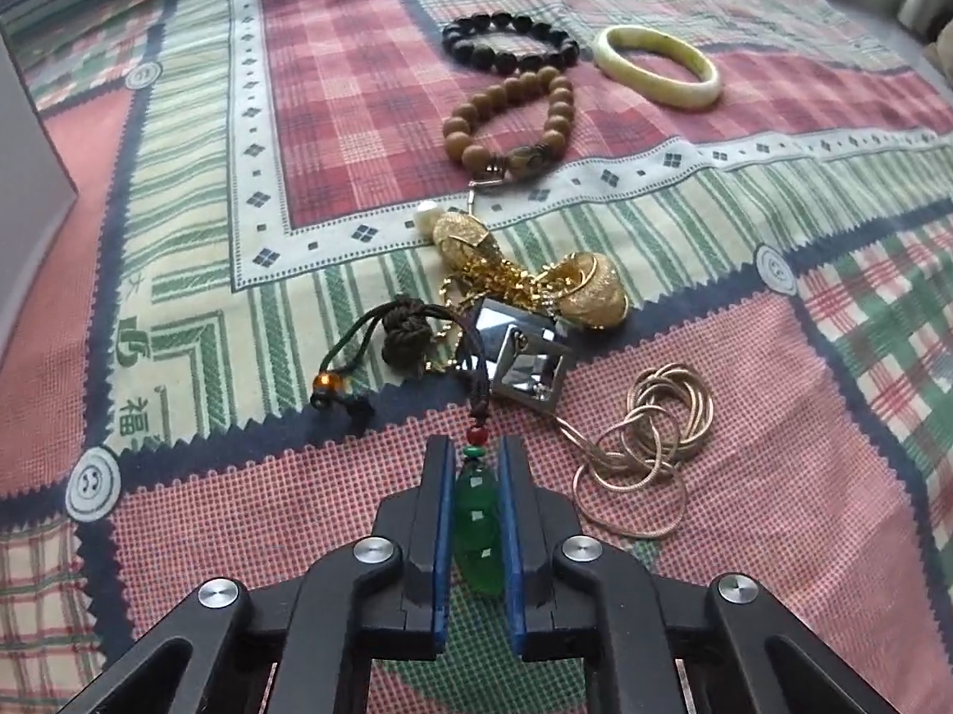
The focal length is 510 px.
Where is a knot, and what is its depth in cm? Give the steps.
Pixel: (409, 336)
Endpoints: (406, 297), (407, 369)
Size in the image = sqrt((407 - 406)**2 + (369 - 297)**2) = 72 px
Physical size ~ 2.2 cm
Depth = focal length * physical size / size in the image = 510 * 2.2 / 72 = 15.6 cm
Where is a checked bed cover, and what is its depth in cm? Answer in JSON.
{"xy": [869, 266], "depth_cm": 17.9}
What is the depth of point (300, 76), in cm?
22.6
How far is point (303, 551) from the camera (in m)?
0.11
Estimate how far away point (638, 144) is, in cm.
20.5
